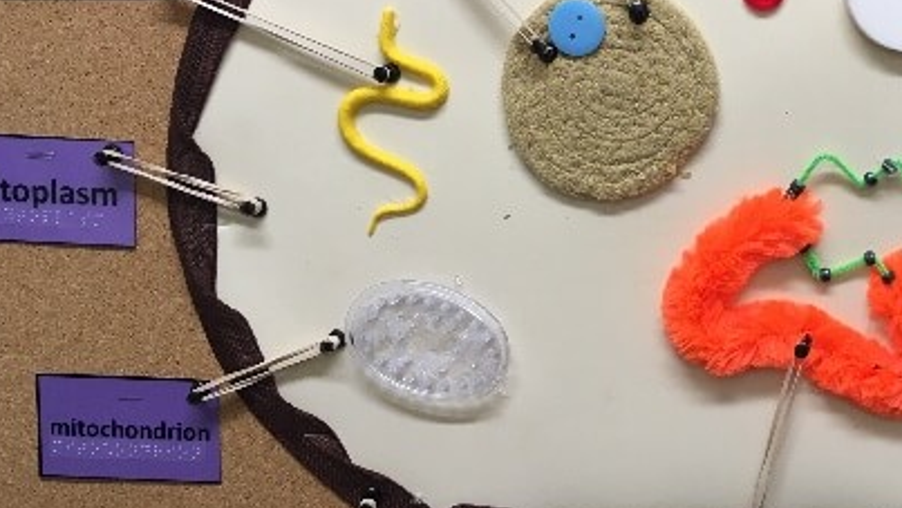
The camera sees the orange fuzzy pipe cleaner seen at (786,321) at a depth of 706 mm.
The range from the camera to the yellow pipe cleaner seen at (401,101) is 713 mm.
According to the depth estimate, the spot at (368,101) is 716 mm from the camera.
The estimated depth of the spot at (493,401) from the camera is 731 mm.
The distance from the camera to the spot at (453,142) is 717 mm.
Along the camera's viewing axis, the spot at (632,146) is 701 mm out.
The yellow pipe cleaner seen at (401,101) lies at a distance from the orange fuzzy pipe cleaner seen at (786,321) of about 209 mm.
